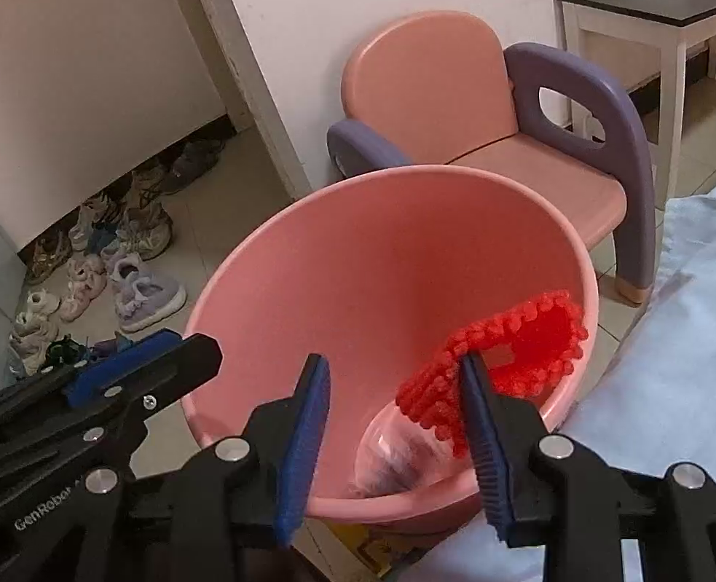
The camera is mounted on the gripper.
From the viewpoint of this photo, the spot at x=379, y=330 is 37.4 centimetres away.
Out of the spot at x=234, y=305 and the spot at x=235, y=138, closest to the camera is the spot at x=234, y=305.
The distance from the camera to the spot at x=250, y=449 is 8.1 centimetres.
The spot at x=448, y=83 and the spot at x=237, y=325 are 54.3 centimetres apart.
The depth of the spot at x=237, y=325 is 28.5 centimetres.
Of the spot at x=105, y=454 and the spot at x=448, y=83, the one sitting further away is the spot at x=448, y=83.
